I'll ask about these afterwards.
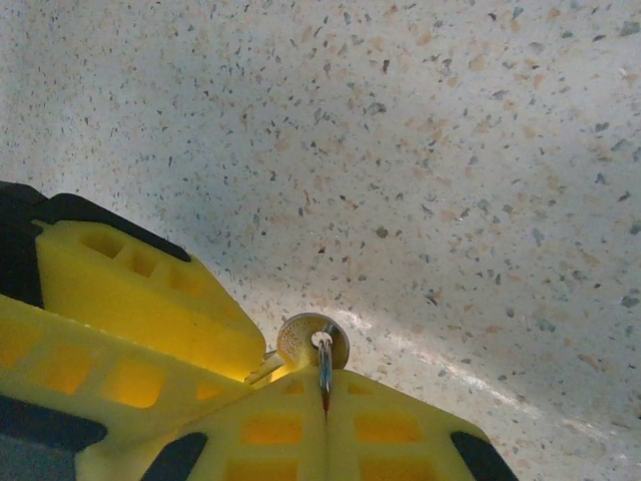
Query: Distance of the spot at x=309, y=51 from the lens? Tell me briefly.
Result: Maybe 12.6 centimeters.
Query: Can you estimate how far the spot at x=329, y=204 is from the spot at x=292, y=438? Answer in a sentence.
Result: The distance is about 7.5 centimeters.
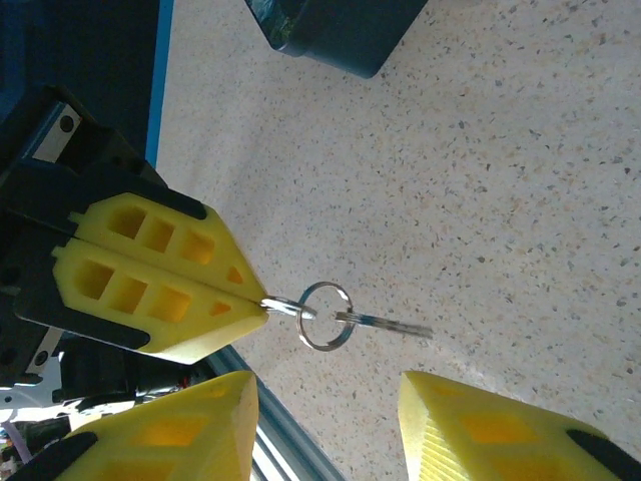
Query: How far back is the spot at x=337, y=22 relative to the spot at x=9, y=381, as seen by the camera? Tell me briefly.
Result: Estimated 8.0 centimeters.
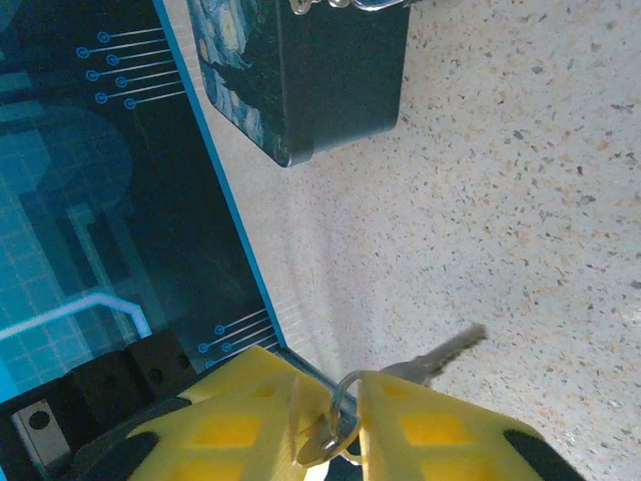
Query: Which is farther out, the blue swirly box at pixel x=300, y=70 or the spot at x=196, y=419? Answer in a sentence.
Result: The blue swirly box at pixel x=300, y=70 lies farther out.
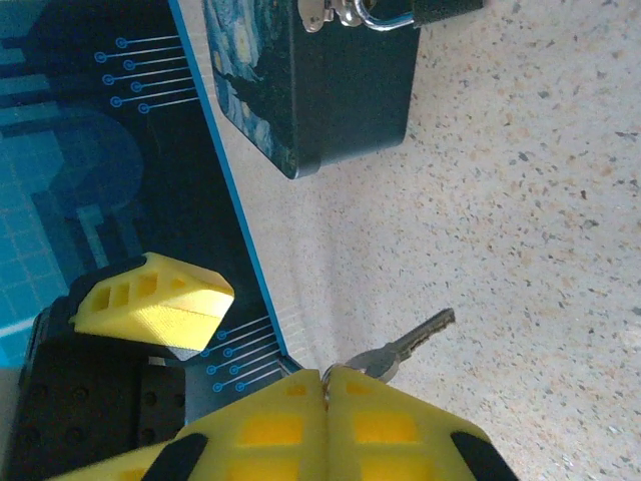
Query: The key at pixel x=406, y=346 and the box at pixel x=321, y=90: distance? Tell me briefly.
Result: Around 12.8 centimeters, point to point.
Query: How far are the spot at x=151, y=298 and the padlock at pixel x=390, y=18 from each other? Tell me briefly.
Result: Around 15.2 centimeters.
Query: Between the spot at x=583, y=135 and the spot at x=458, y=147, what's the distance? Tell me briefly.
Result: Straight line: 6.3 centimeters.
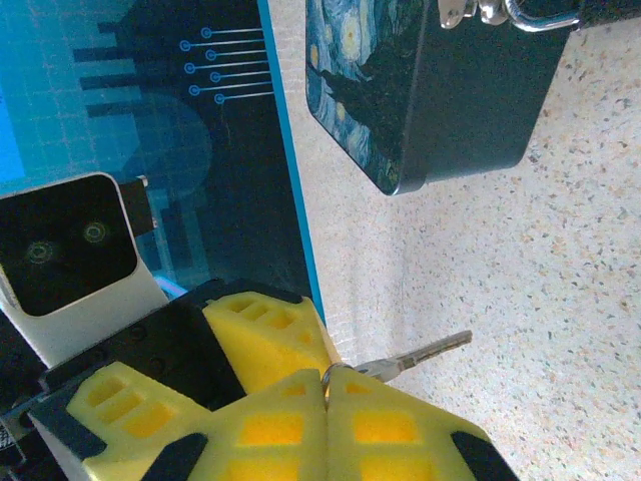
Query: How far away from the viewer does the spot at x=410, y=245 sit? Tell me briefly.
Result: About 33.0 centimeters from the camera.
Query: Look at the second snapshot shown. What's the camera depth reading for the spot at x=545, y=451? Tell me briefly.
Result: Looks like 5.8 centimeters.
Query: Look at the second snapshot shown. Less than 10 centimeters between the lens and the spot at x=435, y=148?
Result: No.
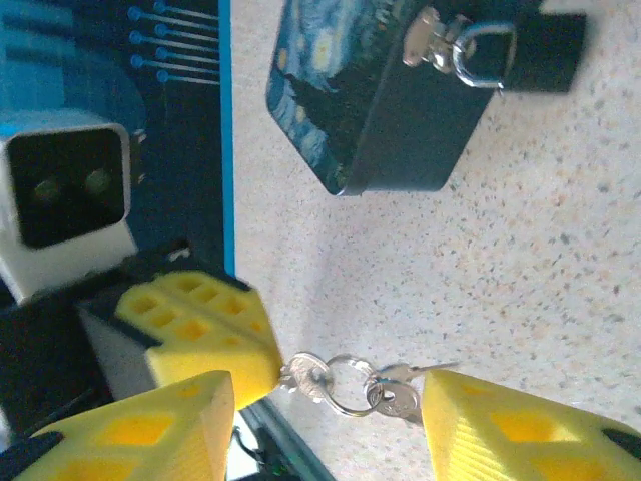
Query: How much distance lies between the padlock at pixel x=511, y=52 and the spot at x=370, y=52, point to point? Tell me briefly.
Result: Estimated: 6.0 centimeters.
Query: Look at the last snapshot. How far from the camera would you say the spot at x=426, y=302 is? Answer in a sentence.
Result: The spot at x=426, y=302 sits about 26.0 centimeters away.
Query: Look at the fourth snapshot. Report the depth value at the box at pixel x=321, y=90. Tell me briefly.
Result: Around 18.4 centimeters.
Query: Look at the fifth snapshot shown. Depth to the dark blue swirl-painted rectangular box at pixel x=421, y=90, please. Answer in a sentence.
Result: Its depth is about 15.1 centimeters.
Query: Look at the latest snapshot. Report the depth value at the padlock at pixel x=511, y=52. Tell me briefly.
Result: Close to 16.6 centimeters.
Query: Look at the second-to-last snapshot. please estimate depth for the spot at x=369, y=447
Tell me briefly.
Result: 6.0 centimeters from the camera.
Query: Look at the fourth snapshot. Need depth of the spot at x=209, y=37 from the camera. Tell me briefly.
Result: Looks like 25.7 centimeters.
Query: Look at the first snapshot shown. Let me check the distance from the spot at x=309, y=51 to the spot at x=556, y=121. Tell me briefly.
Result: 7.6 centimeters or so.
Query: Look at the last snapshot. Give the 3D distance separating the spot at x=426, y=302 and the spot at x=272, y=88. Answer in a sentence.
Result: That's roughly 18.1 centimeters.
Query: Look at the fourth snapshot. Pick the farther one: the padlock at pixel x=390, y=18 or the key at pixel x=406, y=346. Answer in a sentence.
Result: I think the padlock.
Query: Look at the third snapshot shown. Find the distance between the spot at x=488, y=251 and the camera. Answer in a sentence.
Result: I'd say 20.6 centimeters.
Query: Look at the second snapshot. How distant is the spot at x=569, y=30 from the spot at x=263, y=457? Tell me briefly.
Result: Straight line: 39.5 centimeters.
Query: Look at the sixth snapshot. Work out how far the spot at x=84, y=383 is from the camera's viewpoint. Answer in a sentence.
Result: I'd estimate 15.2 centimeters.
